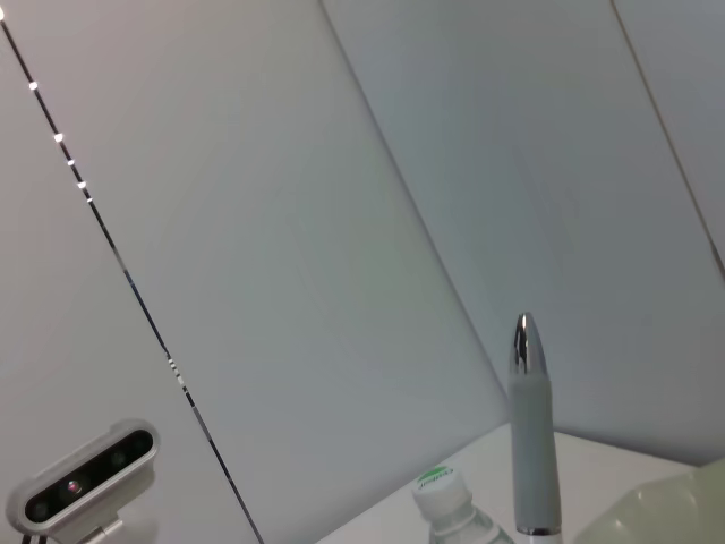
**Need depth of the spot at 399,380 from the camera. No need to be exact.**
89 cm

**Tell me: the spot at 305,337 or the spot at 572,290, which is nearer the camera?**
the spot at 572,290

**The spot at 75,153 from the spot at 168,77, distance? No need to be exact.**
14 cm

